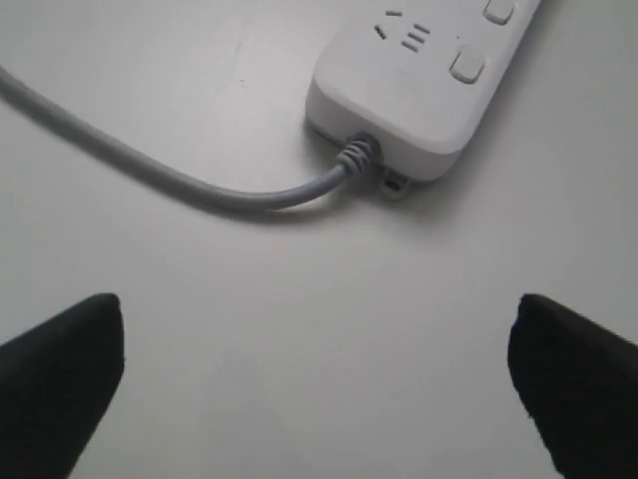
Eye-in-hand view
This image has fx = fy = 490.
Operator: Quick one: gripper-relative move to the power strip at 411,74, all three components in cm? Reply in plain English.
Robot: For the tool tip to get to the power strip at 411,74, move it 3.6 centimetres right, 5.6 centimetres up and 10.2 centimetres forward.
